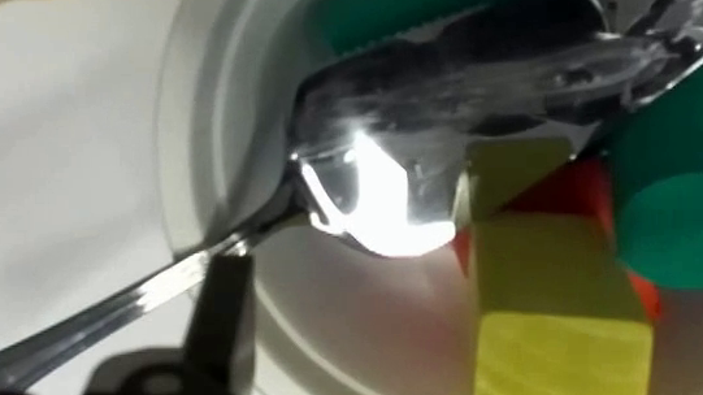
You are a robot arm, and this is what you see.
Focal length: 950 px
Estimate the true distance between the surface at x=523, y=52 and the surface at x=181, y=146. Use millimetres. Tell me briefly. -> Measured point to point, the surface at x=523, y=52 and the surface at x=181, y=146 are 76 mm apart.
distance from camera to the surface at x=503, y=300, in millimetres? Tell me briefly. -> The surface at x=503, y=300 lies at roughly 166 mm from the camera.
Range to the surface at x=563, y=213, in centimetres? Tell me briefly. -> The surface at x=563, y=213 sits 20.7 cm from the camera.
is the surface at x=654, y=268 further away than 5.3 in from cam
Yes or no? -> yes
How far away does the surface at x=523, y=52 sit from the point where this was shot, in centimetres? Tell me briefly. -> The surface at x=523, y=52 lies at roughly 19.4 cm from the camera.
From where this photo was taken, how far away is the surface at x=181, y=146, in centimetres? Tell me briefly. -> The distance between the lens and the surface at x=181, y=146 is 20.8 cm.
